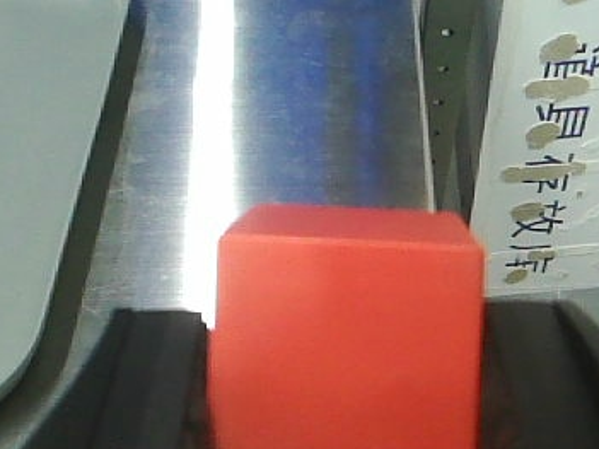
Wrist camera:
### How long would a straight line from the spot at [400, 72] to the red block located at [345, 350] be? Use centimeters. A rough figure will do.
Approx. 29 cm

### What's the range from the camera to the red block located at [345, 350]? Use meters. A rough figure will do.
Approx. 0.11 m

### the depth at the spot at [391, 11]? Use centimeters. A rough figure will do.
Approx. 41 cm

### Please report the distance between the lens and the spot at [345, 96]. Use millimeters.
Approx. 372 mm

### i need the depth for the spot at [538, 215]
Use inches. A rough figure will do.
Approx. 43 in

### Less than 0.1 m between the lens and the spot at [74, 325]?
No

